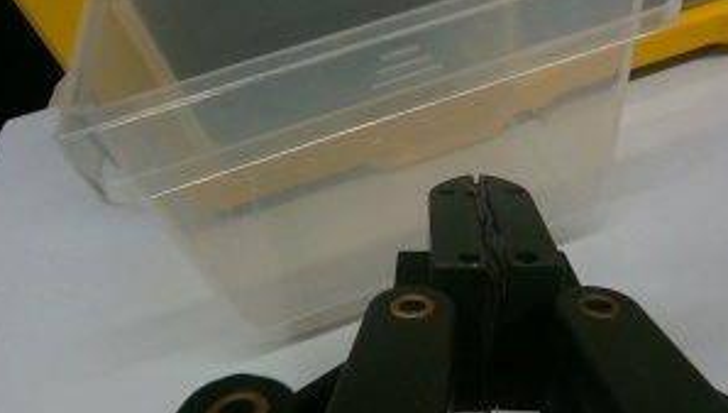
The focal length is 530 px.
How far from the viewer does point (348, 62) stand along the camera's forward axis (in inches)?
3.76

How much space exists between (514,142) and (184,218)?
0.081 meters

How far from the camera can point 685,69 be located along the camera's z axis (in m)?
0.224

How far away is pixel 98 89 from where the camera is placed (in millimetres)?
110

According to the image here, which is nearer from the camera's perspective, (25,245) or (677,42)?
(677,42)

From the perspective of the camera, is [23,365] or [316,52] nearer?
[316,52]

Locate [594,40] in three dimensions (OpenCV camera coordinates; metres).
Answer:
(0.046, -0.033, 0.100)

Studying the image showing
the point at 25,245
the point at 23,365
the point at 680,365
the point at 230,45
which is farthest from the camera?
the point at 25,245

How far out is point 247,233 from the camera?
0.430 ft

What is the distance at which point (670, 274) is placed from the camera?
158mm

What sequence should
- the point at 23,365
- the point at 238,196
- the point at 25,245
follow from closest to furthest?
the point at 238,196 → the point at 23,365 → the point at 25,245

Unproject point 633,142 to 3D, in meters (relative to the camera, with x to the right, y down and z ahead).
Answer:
(0.108, -0.025, 0.201)

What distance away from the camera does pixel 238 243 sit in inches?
5.22

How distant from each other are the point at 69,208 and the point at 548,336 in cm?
23.8

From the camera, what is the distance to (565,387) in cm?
7.1

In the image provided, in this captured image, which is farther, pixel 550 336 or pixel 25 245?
pixel 25 245

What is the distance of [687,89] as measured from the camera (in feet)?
0.708

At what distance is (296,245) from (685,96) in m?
0.181

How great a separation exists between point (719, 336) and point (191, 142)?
14.8cm

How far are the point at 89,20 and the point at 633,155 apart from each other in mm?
182

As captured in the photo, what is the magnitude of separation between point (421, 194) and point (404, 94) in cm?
4.4

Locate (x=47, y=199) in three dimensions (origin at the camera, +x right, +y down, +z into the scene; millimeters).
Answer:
(-144, -3, 261)

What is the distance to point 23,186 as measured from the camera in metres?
0.273
